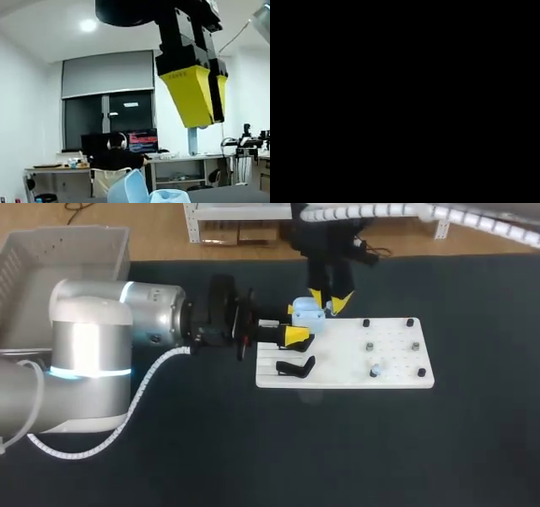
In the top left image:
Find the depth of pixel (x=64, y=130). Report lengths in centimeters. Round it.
I'd estimate 314 cm.
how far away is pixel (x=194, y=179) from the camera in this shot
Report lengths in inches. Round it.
94 in, roughly.
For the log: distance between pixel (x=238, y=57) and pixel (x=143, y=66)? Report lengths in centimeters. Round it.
Straight line: 157 cm.
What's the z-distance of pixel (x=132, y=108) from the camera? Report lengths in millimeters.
Approximately 3139 mm.
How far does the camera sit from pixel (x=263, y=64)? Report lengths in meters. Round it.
Roughly 2.75 m from the viewpoint.
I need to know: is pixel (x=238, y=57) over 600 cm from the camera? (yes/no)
No.
